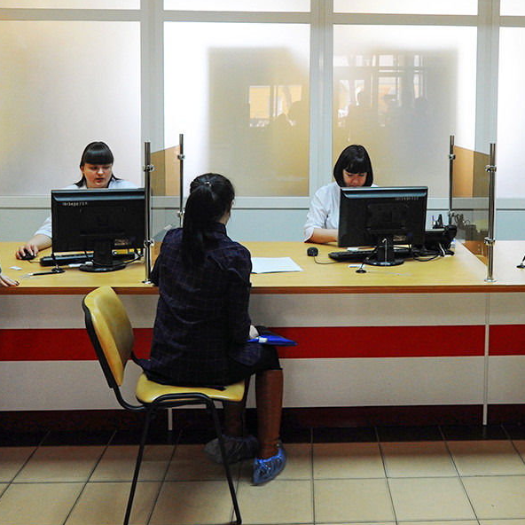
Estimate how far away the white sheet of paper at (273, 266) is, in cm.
379.3
